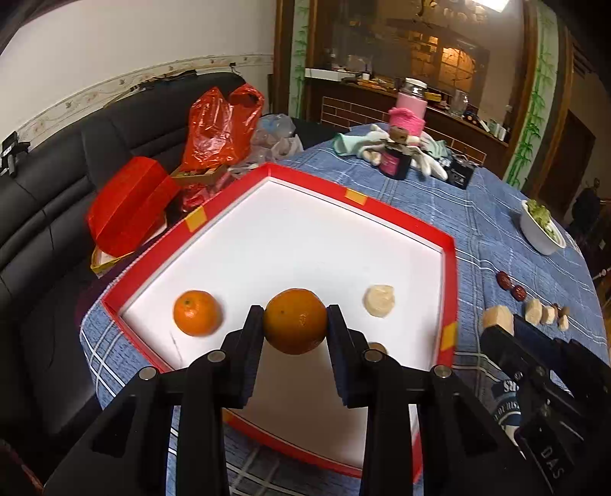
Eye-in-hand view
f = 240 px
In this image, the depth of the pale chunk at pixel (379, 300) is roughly 181mm.
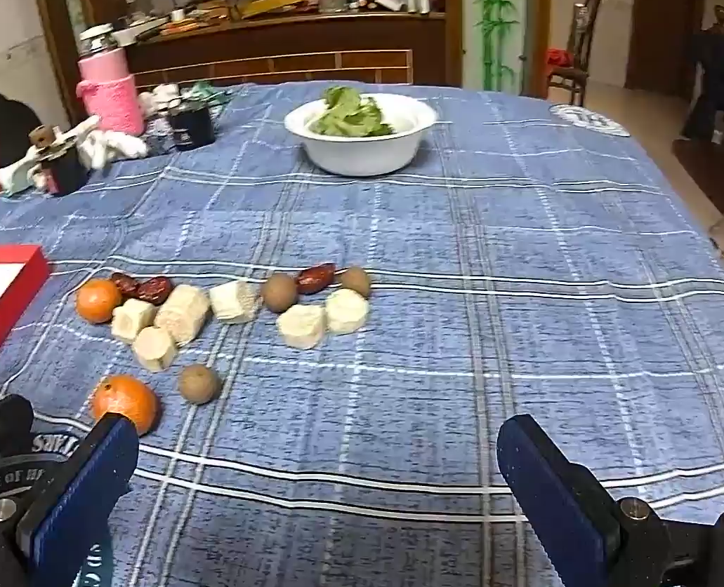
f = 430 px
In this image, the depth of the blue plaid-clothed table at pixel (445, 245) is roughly 325mm.
